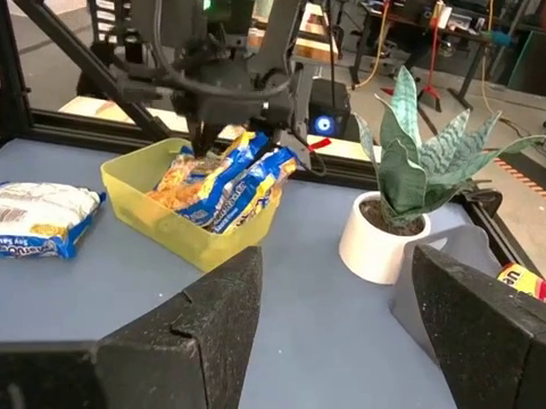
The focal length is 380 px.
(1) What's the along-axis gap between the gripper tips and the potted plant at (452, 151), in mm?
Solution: Looks like 305 millimetres.
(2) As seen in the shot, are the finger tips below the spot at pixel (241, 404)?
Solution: No.
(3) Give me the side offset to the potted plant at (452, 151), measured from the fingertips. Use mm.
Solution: Maybe 141 millimetres to the right.
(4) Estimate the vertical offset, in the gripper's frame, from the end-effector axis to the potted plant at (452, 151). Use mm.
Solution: The TCP, moving up or down in the end effector's frame to center on the potted plant at (452, 151), needs to go 31 millimetres down.
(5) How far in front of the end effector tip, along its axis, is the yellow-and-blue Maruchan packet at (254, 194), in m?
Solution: Estimated 0.253 metres.
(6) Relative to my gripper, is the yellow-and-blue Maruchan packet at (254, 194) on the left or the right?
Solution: Left, judging by the image.
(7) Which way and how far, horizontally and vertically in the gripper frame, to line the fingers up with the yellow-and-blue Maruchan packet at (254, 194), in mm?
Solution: Shift 67 millimetres to the left and 63 millimetres down.
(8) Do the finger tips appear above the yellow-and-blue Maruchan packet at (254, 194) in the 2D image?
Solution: No.
